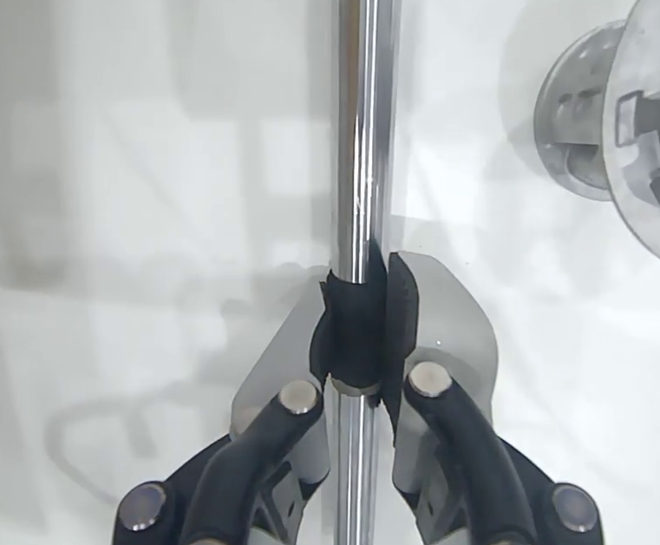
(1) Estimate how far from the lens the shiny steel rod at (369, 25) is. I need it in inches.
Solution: Around 3.5 inches.
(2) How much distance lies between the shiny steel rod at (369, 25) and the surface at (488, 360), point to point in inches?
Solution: Around 3.1 inches.
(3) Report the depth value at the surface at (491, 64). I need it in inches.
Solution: Around 4.1 inches.
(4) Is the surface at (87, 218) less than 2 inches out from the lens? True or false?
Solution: False.
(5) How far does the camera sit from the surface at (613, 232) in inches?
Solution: Around 4.5 inches.
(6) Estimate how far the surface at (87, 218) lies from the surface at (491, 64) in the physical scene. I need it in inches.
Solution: Around 5.1 inches.
